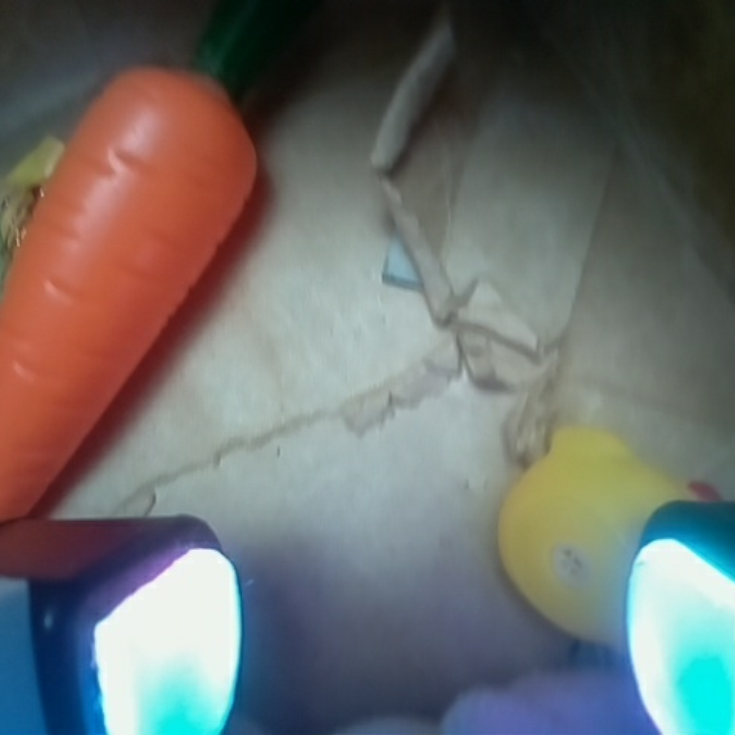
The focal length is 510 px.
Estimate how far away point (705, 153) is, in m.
0.098
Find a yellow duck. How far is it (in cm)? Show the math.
Location: (576, 513)
Edge pixels: (545, 615), (625, 445)
Size in the image = sqrt((625 - 545)^2 + (615 - 445)^2) = 188 px
True size ≈ 3.4 cm
Depth = focal length * true size / size in the image = 510 * 3.4 / 188 = 9.2 cm
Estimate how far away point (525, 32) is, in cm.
10.6
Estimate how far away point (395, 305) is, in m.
0.102
